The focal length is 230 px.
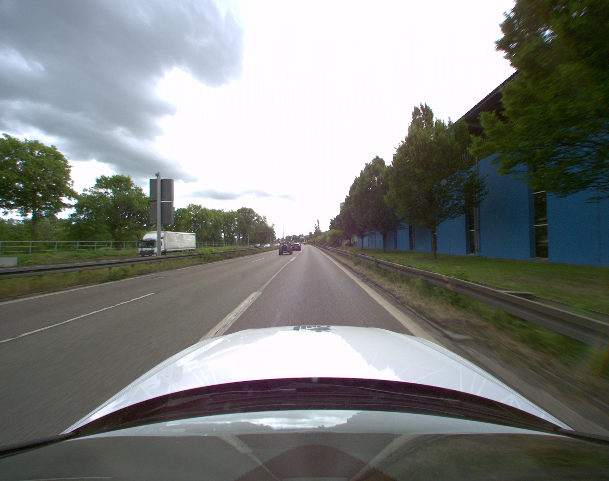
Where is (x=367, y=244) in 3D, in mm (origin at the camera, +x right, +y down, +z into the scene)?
(16134, 1365, 62761)

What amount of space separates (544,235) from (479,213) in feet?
16.3

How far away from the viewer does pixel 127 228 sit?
3621 cm

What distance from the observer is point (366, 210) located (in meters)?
33.1

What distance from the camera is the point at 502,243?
18216 millimetres

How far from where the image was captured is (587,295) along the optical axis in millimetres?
5608

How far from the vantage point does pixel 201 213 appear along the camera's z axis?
5519 centimetres

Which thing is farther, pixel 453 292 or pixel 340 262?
pixel 340 262

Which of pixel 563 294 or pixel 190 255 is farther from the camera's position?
pixel 190 255

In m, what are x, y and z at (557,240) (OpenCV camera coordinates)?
(15.47, 0.08, 14.18)

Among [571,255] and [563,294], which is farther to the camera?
[571,255]

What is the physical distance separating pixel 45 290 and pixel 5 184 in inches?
1040

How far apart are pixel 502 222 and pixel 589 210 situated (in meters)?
5.68

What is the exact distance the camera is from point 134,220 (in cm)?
3639

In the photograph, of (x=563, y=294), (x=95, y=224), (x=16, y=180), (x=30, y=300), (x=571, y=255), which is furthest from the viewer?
(x=95, y=224)

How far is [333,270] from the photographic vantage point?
11803 mm

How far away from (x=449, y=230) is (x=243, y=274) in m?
23.6

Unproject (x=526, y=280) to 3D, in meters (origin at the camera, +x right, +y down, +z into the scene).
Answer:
(7.57, 1.40, 7.94)

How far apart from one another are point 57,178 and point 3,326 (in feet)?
100.0

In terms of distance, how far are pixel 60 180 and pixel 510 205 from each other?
141 feet

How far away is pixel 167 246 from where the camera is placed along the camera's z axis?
2980cm

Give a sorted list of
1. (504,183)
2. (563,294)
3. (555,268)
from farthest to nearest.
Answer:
1. (504,183)
2. (555,268)
3. (563,294)

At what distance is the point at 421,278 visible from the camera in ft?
19.1
